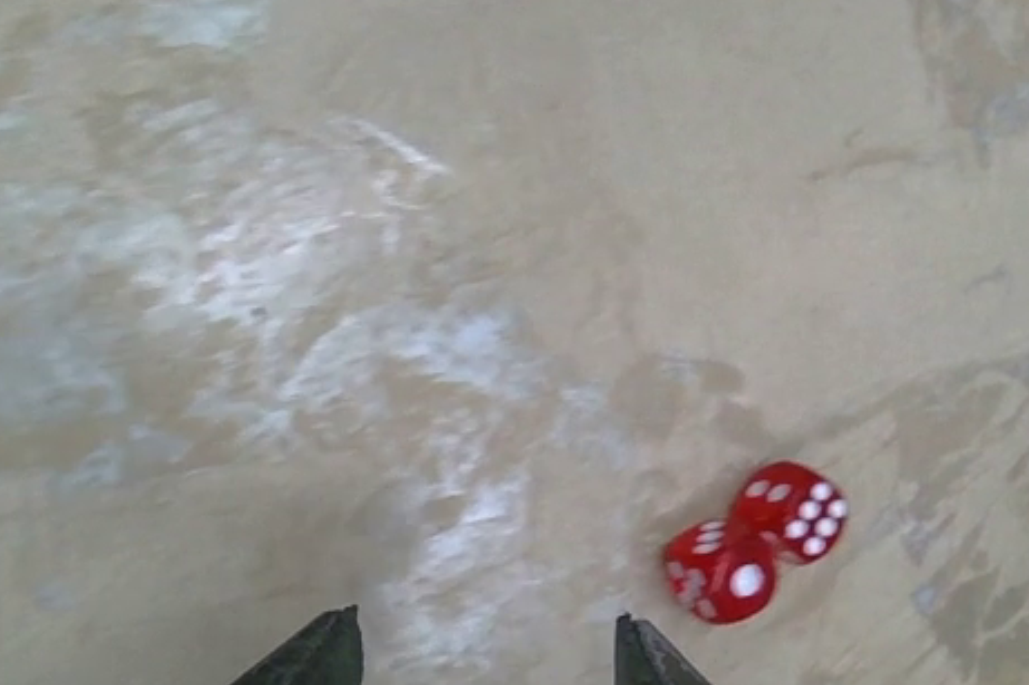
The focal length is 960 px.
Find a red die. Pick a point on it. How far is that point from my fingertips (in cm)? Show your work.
Where the fingertips would meet: at (485, 637), depth ~ 14.8 cm
Red die: at (722, 572), depth ~ 20.1 cm
Forward = object depth - fingertip depth = 20.1 - 14.8 = 5.3 cm
Right of the fingertips ~ 4.7 cm
Down from the fingertips ~ -0.5 cm
Straight-line distance = sqrt(forward**2 + right**2 + down**2) = sqrt(5.3**2 + 4.7**2 + (-0.5)**2) = 7.1 cm
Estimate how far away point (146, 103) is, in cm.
15.7
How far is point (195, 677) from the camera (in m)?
0.172
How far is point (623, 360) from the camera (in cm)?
20.3
